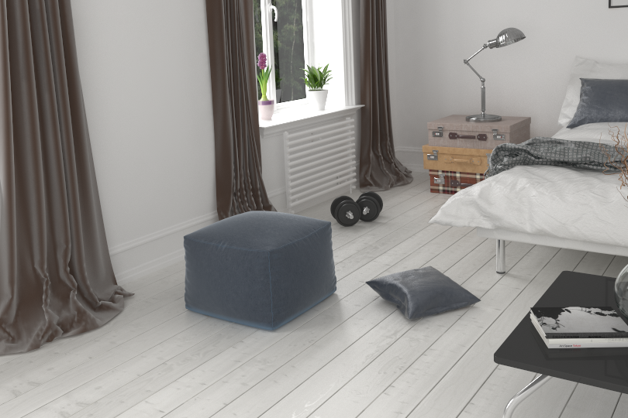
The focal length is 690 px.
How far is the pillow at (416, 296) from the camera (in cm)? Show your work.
Endpoints: (366, 282), (479, 300)
Real size: about 53.2 cm
Size in pixels = sqrt((479 - 366)^2 + (300 - 282)^2) = 114 px
Distance = focal length * real size / size in pixels = 690 * 53.2 / 114 = 322.0 cm
